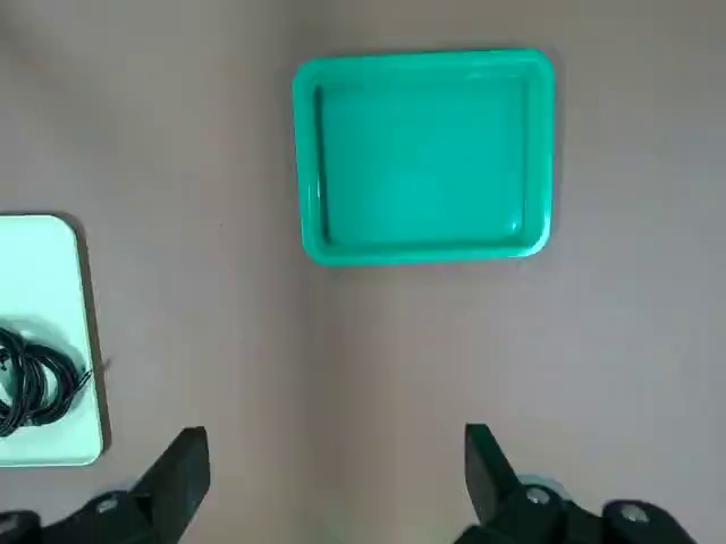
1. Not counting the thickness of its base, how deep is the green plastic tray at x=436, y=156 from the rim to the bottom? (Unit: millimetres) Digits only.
27
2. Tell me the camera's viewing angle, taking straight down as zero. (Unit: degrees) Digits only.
10
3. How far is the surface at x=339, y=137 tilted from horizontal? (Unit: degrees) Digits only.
0
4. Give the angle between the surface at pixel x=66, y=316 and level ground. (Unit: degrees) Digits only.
1
